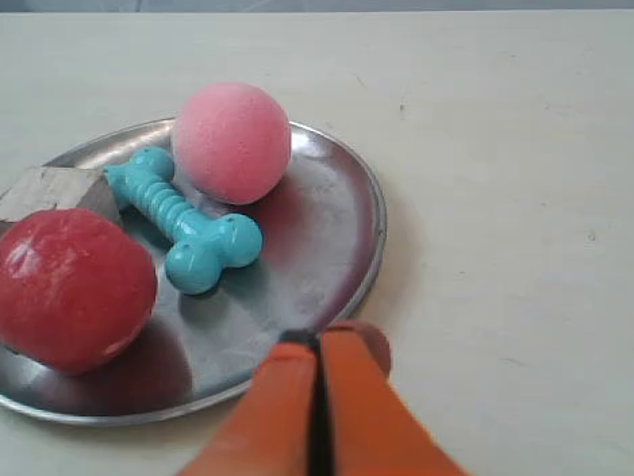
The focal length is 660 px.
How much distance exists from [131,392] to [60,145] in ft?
0.878

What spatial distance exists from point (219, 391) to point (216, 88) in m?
0.188

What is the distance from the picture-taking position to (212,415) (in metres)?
0.321

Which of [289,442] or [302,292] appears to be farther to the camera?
[302,292]

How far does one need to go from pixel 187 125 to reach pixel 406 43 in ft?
0.906

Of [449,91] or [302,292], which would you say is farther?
[449,91]

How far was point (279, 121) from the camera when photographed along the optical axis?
41.4 centimetres

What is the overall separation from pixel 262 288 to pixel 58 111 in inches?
11.87

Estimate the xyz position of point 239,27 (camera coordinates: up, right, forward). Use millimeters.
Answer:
(213, -78, 666)

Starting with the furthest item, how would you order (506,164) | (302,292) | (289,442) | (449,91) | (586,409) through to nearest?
(449,91), (506,164), (302,292), (586,409), (289,442)

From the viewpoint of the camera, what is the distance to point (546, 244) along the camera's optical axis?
1.263 ft

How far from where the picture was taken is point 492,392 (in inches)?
12.40

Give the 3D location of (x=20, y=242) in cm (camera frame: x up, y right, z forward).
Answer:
(-0.2, -13.3, 30.2)

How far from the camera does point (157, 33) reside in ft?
2.216

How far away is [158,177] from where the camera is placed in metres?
0.428

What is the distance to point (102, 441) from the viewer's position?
1.044 ft

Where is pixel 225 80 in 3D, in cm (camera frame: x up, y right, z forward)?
(13.9, -8.1, 58.2)

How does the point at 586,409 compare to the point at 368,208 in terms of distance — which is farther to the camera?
the point at 368,208

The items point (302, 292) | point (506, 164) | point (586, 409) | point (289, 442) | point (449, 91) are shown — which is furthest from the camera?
point (449, 91)

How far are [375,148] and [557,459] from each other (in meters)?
0.254

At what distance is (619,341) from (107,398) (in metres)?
0.250

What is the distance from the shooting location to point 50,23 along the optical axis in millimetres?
724

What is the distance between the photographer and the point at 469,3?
0.762 meters
